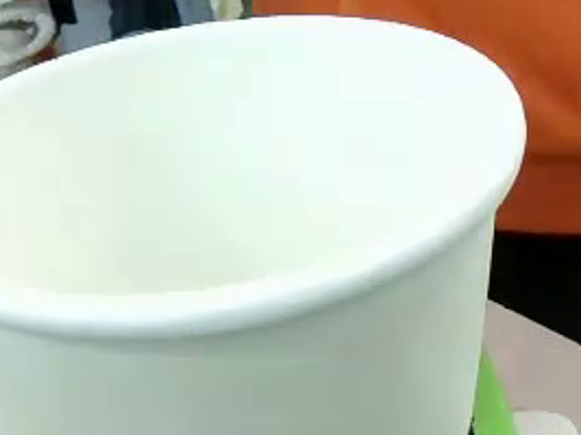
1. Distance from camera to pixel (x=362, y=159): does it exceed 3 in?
yes
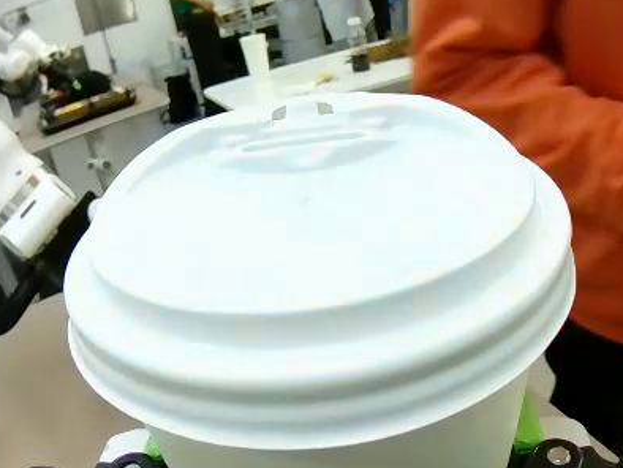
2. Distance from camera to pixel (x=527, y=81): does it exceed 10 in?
yes
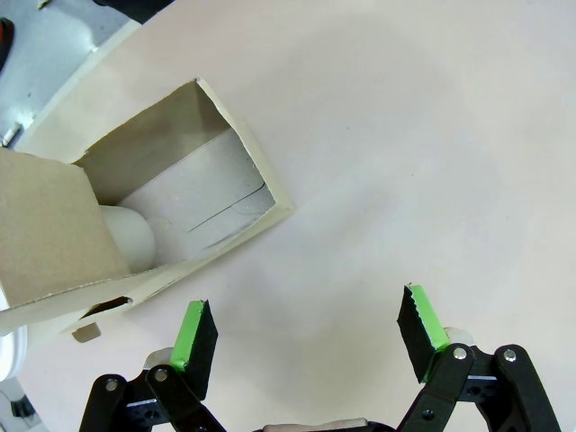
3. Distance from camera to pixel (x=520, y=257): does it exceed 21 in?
no
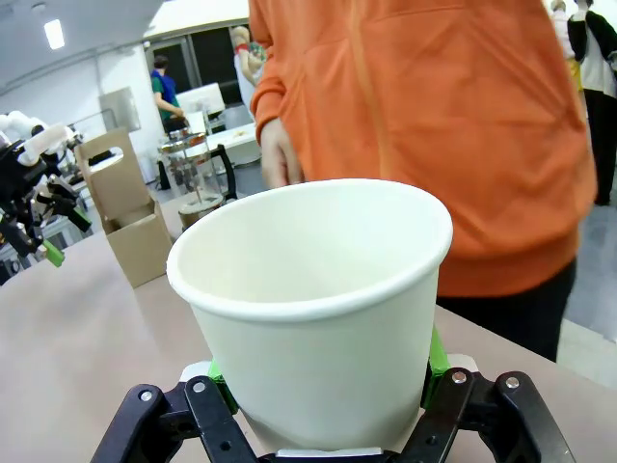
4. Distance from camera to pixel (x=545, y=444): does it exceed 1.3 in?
yes
